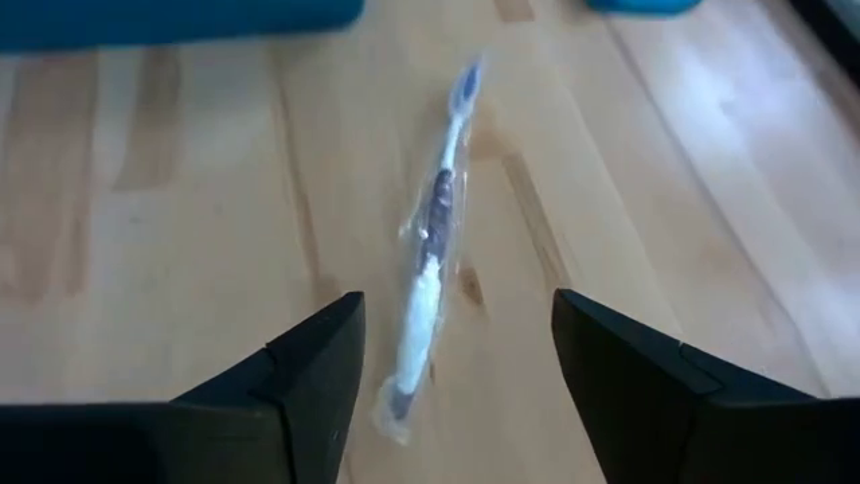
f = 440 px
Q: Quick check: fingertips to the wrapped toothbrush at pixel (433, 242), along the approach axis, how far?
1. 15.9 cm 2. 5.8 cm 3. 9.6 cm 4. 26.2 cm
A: 3
